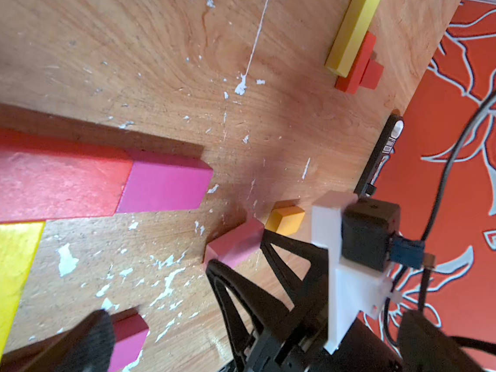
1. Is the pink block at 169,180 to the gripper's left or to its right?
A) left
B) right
A)
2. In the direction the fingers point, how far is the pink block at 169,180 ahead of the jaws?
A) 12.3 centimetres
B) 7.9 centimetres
B)
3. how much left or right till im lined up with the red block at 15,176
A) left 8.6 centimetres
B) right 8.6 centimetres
A)
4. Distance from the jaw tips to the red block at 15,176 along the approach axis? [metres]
0.029 metres
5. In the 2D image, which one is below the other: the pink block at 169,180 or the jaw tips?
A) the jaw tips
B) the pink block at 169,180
A)
